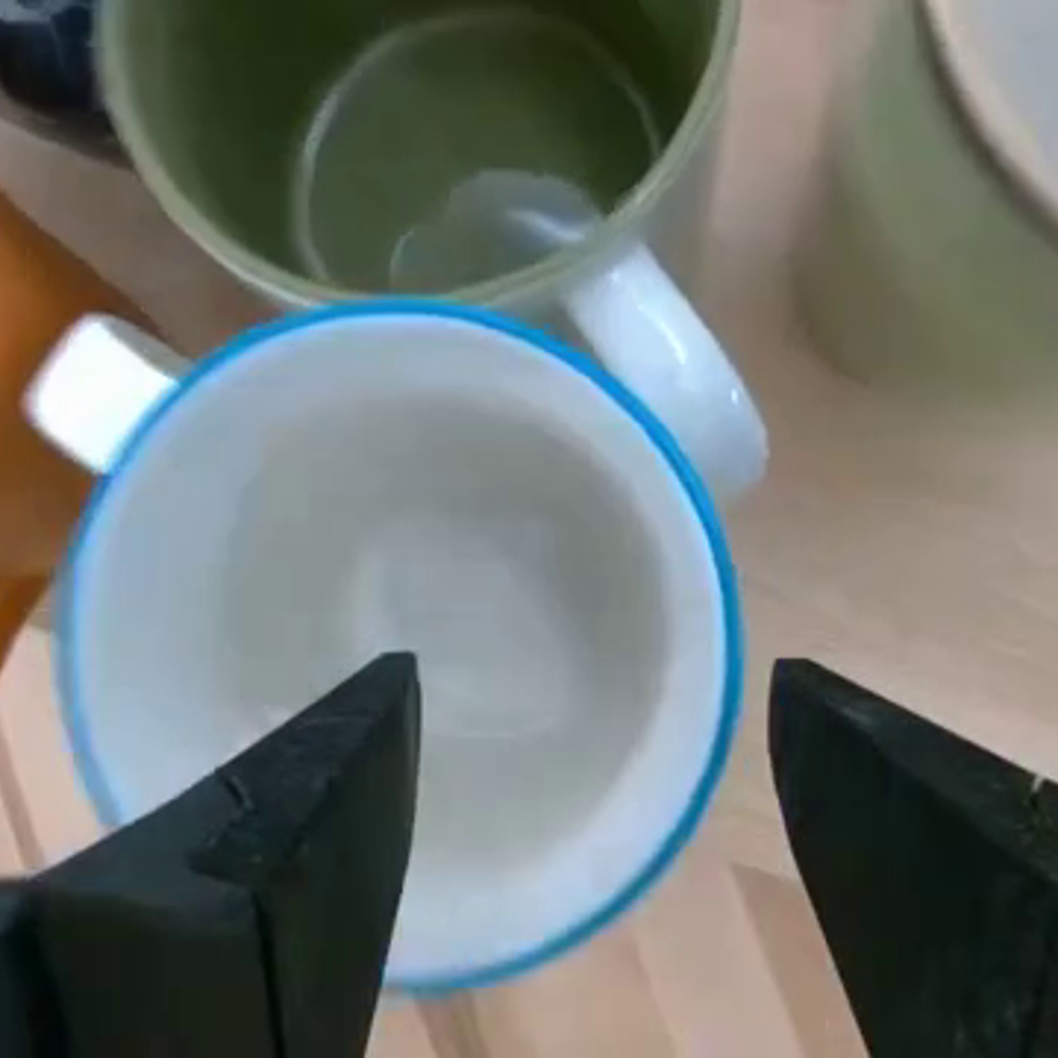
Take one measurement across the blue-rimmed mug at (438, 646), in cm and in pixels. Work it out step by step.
Actual span ≈ 8.3 cm
Edge pixels: (63, 646), (739, 646)
Apparent span = 739 − 63 = 676 px
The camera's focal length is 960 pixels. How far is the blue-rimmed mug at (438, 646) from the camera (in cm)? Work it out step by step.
Depth = focal length × actual span / apparent span = 960 × 8.3 / 676 = 11.8 cm
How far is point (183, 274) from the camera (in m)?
0.229
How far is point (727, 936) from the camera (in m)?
0.250
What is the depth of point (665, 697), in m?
0.113
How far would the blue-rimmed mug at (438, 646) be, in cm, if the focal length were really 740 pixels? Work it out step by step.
Depth = focal length × actual span / apparent span = 740 × 8.3 / 676 = 9.1 cm
